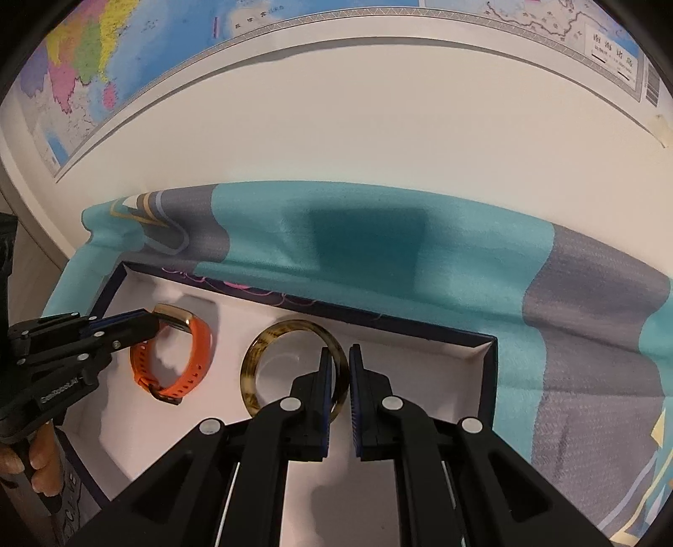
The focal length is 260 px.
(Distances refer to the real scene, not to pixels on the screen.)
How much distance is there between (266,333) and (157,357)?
0.312 ft

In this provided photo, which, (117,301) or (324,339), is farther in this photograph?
(117,301)

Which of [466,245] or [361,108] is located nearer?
[361,108]

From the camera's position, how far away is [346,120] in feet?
0.411

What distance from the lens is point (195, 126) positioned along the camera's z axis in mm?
148

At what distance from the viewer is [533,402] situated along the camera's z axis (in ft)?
0.337

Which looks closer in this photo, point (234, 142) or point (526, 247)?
point (526, 247)

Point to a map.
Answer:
[83, 63]

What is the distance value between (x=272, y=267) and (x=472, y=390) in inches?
6.84

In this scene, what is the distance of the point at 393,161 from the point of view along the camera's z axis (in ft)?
0.456

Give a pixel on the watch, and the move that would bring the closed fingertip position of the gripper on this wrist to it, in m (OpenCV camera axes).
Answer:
(197, 349), offset (-0.085, -0.001, 0.005)

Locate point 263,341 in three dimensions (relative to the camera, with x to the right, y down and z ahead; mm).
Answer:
(-43, 30, 143)

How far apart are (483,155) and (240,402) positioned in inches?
7.76

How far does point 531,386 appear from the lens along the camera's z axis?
0.351ft

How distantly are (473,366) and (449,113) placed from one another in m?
0.134

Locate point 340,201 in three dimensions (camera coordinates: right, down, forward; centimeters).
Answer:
(0.1, -5.7, 15.9)

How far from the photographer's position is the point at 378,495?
96mm

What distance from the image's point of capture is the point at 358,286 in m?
0.192

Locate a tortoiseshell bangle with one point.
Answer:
(270, 337)

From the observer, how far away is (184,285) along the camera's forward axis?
6.58 inches
